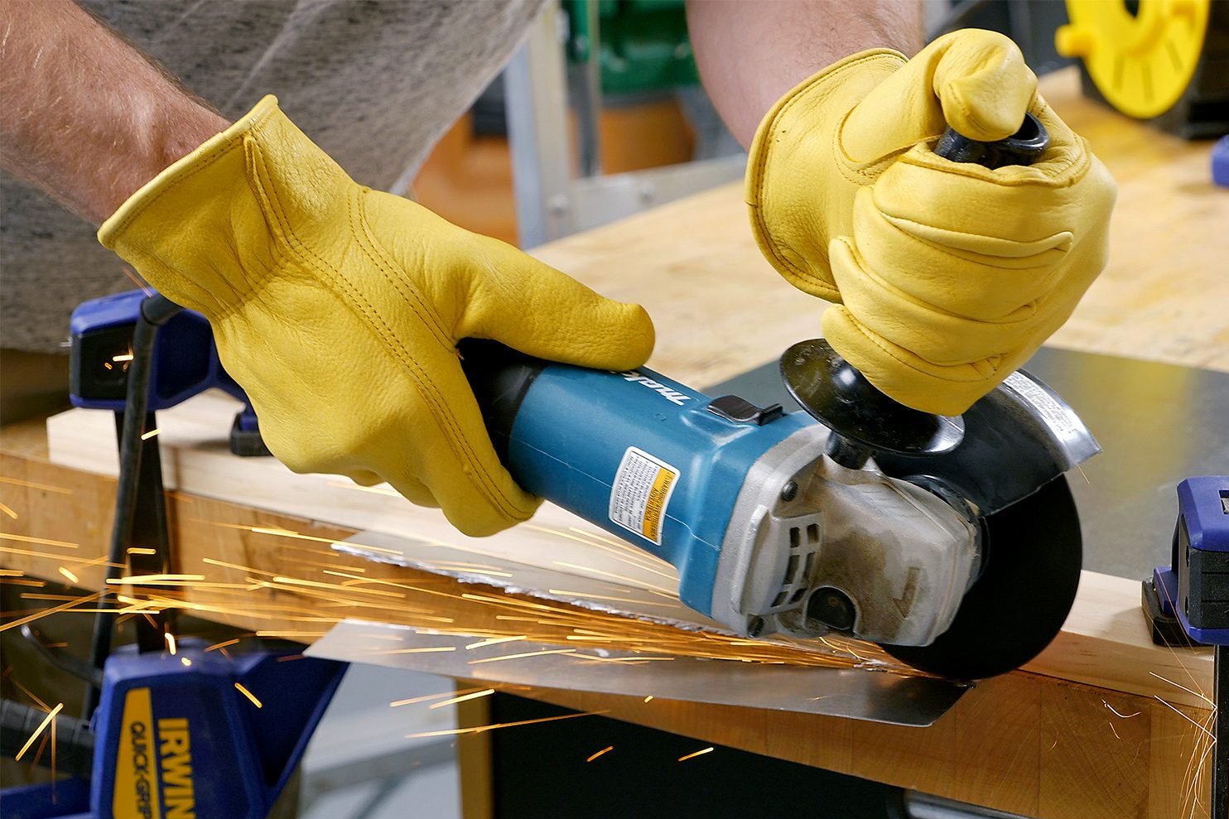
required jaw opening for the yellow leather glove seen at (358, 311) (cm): 11
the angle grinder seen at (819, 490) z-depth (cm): 80
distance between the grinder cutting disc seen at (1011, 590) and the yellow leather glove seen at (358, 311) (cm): 27
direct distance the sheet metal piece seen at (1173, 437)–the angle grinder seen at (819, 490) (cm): 33
